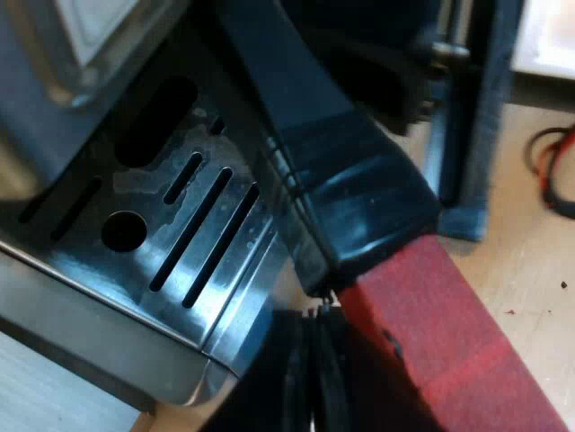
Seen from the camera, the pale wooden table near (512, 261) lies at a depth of 13 in.
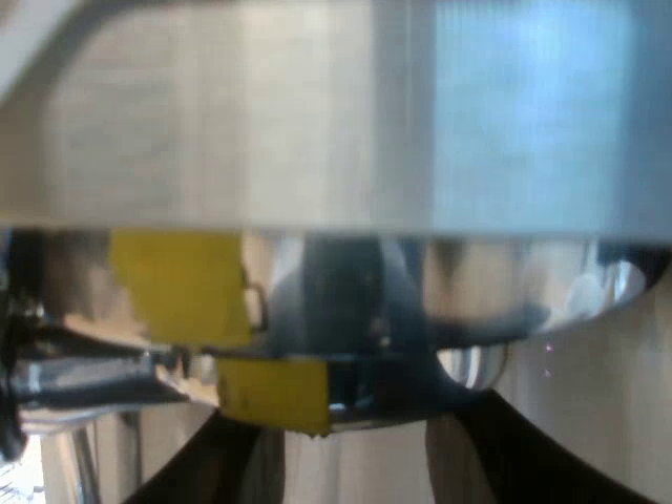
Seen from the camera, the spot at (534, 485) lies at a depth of 3 in.
